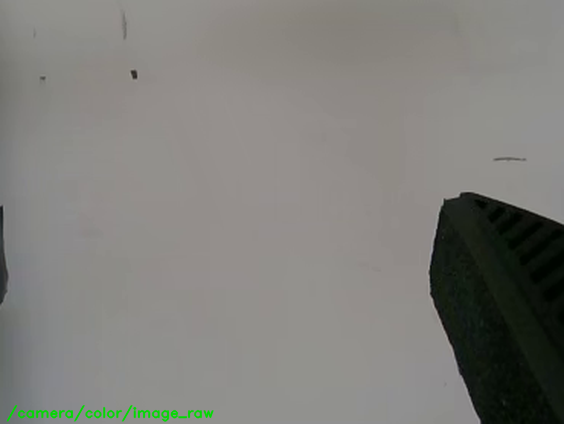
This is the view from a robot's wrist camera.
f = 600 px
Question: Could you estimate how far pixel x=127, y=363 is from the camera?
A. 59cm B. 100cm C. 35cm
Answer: C

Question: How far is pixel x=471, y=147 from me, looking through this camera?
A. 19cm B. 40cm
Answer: B

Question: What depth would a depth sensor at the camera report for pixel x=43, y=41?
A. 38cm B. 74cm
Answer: A

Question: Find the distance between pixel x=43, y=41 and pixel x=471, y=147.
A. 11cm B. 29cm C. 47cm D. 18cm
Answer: B

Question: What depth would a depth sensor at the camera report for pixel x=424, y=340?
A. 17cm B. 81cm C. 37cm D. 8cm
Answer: C

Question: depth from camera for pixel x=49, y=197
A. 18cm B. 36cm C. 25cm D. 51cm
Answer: B

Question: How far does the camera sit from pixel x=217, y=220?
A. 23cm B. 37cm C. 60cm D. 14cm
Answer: B

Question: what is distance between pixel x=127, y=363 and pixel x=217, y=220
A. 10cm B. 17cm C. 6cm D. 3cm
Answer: A

